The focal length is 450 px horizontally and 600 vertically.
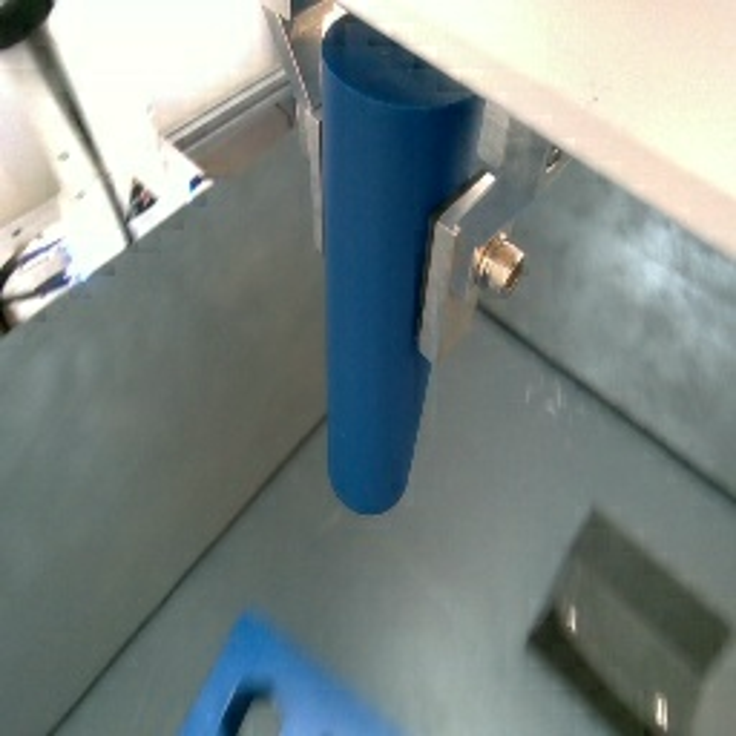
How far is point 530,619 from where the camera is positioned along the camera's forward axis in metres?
0.392

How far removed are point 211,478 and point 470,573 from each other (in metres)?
0.249

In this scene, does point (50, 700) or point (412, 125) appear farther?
point (50, 700)

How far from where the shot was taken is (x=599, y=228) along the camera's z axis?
496 mm

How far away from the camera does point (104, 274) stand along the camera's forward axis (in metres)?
0.372

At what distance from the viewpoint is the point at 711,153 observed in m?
0.060

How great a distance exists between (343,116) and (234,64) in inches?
35.07

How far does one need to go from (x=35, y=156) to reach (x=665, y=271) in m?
0.837

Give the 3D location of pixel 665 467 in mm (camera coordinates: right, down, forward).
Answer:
(316, 74, 459)

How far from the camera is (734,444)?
0.433 metres

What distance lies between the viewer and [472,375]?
1.706 feet

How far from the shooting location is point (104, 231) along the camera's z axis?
495 millimetres

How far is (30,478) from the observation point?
344 millimetres

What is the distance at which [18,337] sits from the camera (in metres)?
0.340

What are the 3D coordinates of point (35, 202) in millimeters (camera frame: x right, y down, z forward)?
(-496, -194, 683)

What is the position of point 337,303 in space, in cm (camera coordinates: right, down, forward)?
(-0.7, -1.7, 14.8)

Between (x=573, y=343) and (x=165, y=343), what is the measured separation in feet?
1.402

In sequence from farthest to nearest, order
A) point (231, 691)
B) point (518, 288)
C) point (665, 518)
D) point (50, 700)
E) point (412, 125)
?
point (518, 288) > point (665, 518) > point (50, 700) > point (231, 691) > point (412, 125)

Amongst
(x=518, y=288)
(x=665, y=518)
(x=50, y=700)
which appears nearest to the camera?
(x=50, y=700)

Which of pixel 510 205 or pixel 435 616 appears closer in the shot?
pixel 510 205

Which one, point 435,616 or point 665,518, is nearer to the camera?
point 435,616

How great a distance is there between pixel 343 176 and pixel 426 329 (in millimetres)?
44

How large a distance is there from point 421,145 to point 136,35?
813mm
